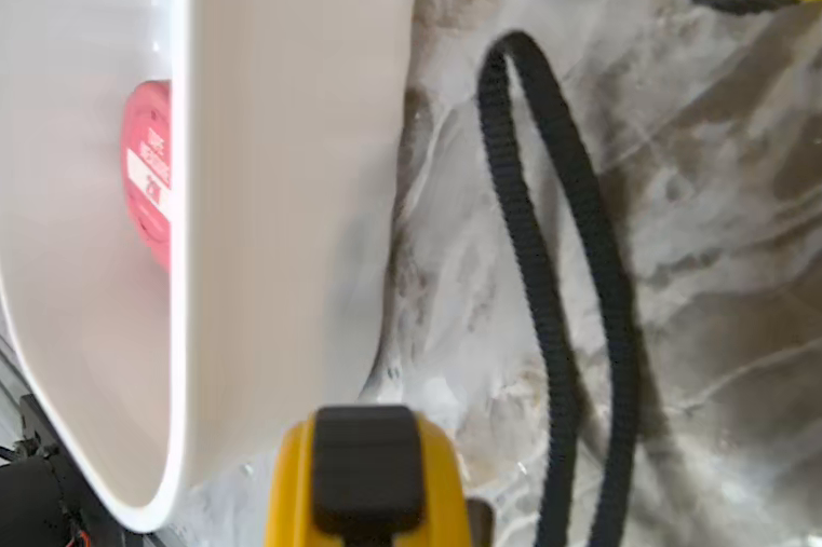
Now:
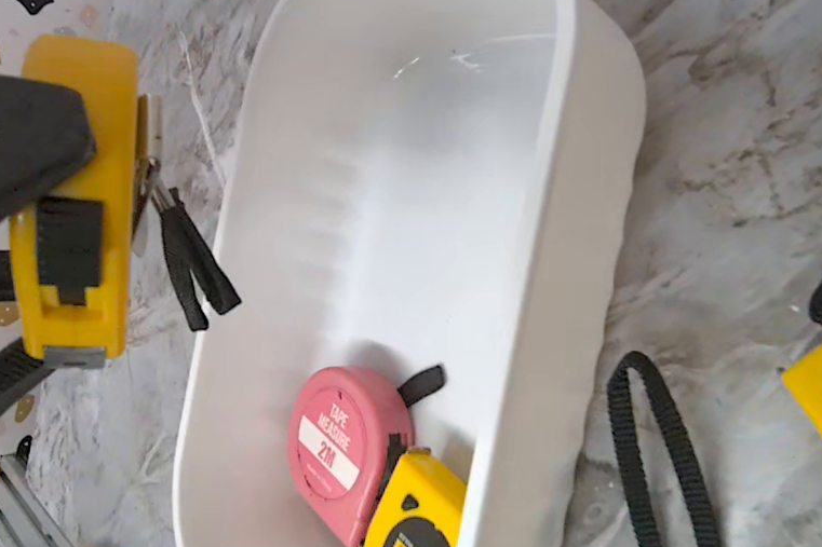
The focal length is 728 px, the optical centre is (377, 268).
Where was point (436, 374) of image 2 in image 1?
hidden
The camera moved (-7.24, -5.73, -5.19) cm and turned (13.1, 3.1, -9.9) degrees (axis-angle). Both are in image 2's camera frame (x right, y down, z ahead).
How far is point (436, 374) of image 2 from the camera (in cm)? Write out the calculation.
In image 1: hidden, so can't triangulate
Depth ≈ 29.0 cm
